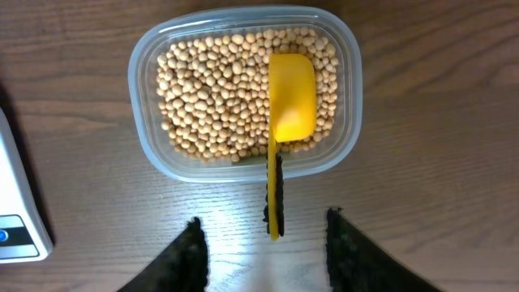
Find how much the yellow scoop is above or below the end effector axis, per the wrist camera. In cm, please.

4.3 centimeters up

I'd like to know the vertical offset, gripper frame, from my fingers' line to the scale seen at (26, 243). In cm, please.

13.9 centimeters down

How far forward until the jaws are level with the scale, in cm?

13.4 centimeters

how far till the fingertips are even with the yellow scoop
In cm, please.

11.6 centimeters

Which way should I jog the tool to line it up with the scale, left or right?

left

